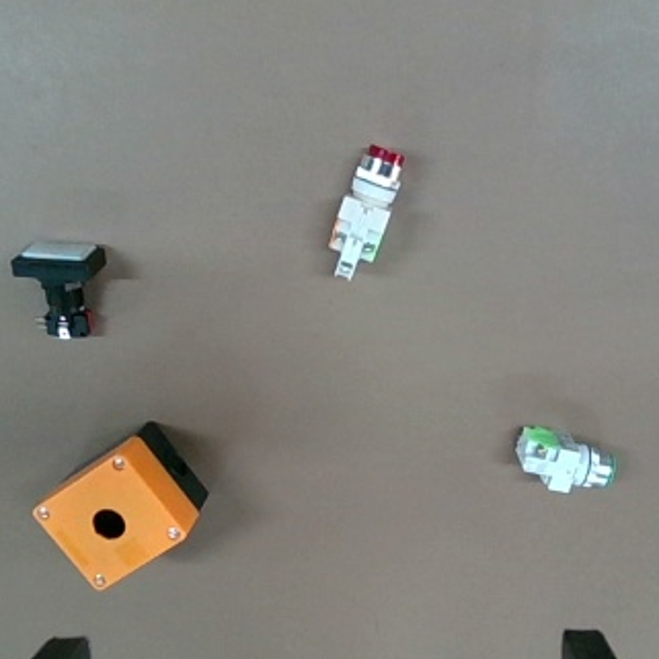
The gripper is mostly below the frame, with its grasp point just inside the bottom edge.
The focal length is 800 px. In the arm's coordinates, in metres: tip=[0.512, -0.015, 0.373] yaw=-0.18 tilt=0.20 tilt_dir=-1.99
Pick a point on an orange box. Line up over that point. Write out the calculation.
Orange box: pixel (132, 506)
Going straight down, the gripper lands at: (392, 286)
Error right in the image ≈ -0.169 m
Error up in the image ≈ -0.129 m
Image right, in the arm's axes = (cos(yaw), sin(yaw)) = (cos(-0.18), sin(-0.18)) = (0.984, -0.179)
Image up, in the arm's axes = (-sin(yaw), cos(yaw)) = (0.179, 0.984)
Move = error right × image right + error up × image up = -0.169 × (0.984, -0.179) + (-0.129) × (0.179, 0.984) = (-0.189, -0.097) m
Goal = tip + move = (0.512, -0.015) + (-0.189, -0.097) = (0.323, -0.112) m
Length of the move = √((-0.189)² + (-0.097)²) = 0.212 m
Lined up to begin with (within 0.02 m)? 0.212 ≥ 0.02, so no
